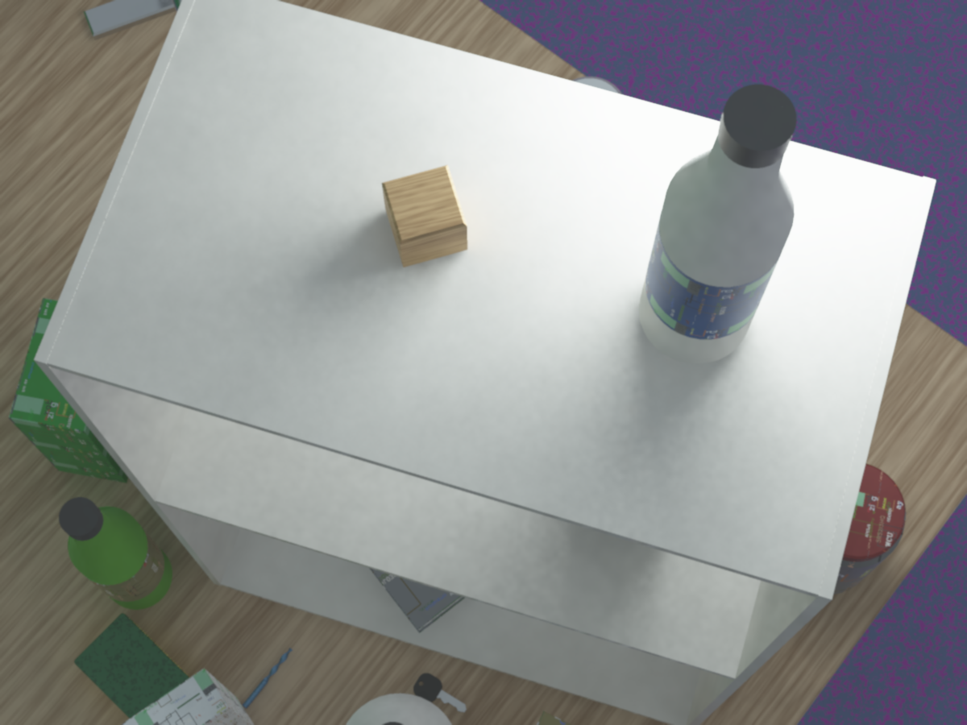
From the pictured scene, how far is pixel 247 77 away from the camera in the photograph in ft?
3.147

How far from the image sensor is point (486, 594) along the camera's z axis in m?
1.180

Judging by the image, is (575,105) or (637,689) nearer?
(575,105)

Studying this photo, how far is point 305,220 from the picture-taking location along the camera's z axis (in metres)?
0.932

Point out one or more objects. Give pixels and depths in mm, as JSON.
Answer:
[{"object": "bottle", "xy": [721, 232], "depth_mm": 757}, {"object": "cube", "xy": [425, 216], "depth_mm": 893}]

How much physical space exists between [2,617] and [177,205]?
0.687 meters

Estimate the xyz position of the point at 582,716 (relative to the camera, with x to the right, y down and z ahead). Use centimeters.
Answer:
(8.5, 30.4, 146.6)

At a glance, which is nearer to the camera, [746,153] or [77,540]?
[746,153]

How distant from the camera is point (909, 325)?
157.6 centimetres

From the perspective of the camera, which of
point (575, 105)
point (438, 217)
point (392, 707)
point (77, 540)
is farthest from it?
point (77, 540)

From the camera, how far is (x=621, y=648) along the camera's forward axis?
58.16 inches

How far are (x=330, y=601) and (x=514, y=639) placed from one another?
0.536 feet

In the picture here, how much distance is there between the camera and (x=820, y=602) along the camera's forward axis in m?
0.878

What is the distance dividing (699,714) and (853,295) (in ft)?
1.769

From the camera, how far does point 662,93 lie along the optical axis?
2.470 m

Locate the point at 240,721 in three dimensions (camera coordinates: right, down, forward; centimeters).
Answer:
(-19.5, 28.8, 137.2)

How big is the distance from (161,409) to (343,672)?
415 mm

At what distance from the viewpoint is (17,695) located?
1.473m
